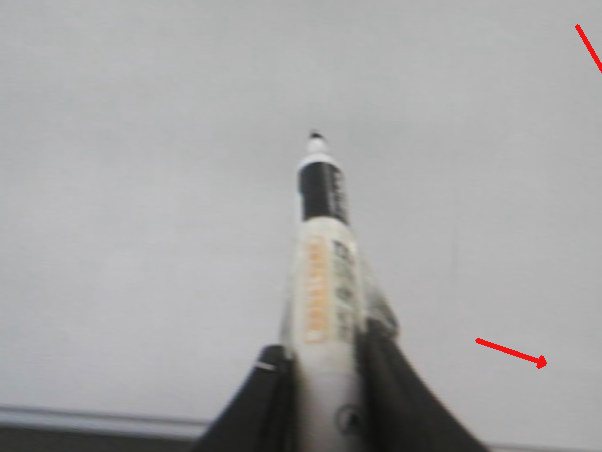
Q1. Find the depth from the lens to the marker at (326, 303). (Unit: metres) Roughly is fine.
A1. Roughly 0.12 m.

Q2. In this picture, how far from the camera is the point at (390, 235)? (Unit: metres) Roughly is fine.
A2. Estimated at 0.36 m.

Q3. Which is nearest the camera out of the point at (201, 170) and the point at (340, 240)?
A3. It's the point at (340, 240).

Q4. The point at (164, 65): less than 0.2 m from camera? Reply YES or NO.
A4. NO

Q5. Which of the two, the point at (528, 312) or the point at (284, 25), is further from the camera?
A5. The point at (528, 312) is farther.

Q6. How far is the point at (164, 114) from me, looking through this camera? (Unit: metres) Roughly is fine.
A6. I'd estimate 0.34 m.

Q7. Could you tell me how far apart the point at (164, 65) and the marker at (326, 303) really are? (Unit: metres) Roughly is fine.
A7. Roughly 0.25 m in a straight line.

